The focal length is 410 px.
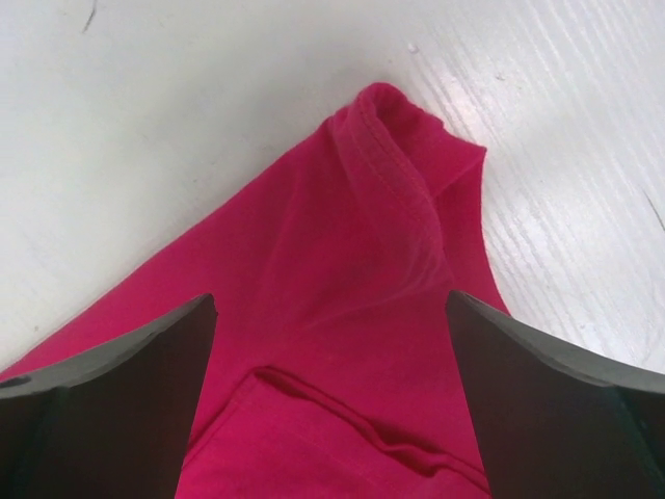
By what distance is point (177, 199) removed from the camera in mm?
183

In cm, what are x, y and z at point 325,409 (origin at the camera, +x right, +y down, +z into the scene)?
(-0.4, 7.7, 20.3)

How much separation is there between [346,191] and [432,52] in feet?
0.203

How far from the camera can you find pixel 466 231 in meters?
0.170

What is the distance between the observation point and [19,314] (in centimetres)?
21.3

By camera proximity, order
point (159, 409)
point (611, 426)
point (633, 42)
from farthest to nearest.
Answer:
point (633, 42), point (159, 409), point (611, 426)

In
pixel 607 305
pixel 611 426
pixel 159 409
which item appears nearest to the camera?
pixel 611 426

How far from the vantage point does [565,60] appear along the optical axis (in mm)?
148

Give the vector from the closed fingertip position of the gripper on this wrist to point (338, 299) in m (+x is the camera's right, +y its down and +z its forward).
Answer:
(0.003, 0.003, 0.035)

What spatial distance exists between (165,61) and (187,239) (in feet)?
0.246

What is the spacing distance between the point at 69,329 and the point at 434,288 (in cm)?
18.7

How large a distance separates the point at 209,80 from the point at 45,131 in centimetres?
8.1

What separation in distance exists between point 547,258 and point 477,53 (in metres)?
0.088

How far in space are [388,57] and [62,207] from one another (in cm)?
16.3

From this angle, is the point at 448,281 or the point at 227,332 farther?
the point at 227,332

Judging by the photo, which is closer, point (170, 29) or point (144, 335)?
point (144, 335)

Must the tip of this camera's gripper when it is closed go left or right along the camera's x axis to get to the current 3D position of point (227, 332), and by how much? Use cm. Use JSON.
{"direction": "left", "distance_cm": 5.0}

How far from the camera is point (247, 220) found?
179 mm

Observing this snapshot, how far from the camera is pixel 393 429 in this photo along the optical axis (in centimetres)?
20.4

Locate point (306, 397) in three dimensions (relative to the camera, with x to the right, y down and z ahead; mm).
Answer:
(-14, 71, 203)

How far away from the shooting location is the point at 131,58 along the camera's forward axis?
166 millimetres

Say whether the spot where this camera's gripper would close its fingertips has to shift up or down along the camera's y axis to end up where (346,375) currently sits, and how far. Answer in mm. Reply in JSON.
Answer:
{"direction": "down", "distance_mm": 41}

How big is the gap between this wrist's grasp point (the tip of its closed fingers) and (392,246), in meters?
0.041

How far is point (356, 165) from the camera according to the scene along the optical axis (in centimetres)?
15.8

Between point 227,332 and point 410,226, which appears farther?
point 227,332

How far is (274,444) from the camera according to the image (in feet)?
0.699

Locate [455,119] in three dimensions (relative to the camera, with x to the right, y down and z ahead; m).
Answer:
(0.048, -0.054, 0.159)
